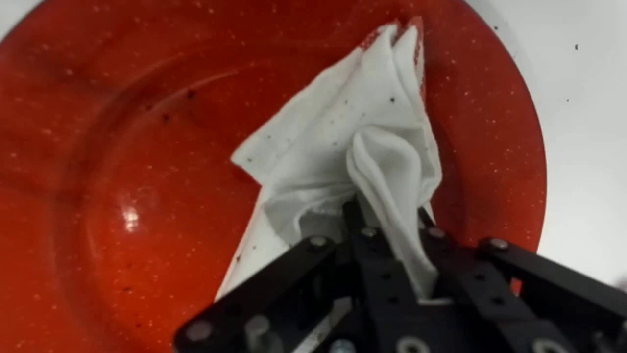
### The surface at (234, 183) — depth? Use a full sentence.
From the lens, the surface at (234, 183) is about 0.175m away.

### Depth reading at the surface at (498, 286)? Use a full sentence.
The estimated depth of the surface at (498, 286) from the camera is 0.095m.

### What's the distance from my viewpoint to the surface at (261, 103)? Use a full sentence.
As far as I can tell, the surface at (261, 103) is 0.164m from the camera.

